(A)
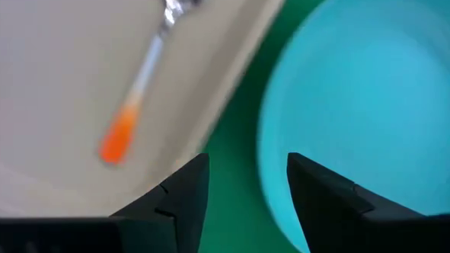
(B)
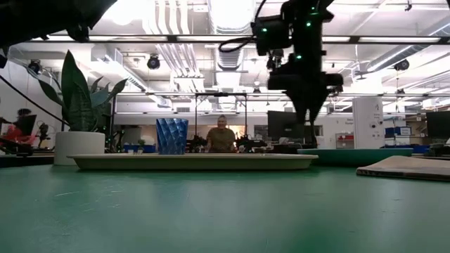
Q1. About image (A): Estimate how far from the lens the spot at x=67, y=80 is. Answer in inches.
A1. 7.2 in

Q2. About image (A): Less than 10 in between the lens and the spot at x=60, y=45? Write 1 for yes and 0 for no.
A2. 1

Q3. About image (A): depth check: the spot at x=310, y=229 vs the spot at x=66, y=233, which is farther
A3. The spot at x=310, y=229

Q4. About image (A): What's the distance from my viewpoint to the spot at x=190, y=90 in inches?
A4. 7.6 in

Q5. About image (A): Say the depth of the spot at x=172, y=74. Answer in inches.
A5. 7.4 in

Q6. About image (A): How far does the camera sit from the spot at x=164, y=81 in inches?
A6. 7.4 in

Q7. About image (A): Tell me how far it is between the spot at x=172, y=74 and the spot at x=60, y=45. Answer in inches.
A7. 3.2 in

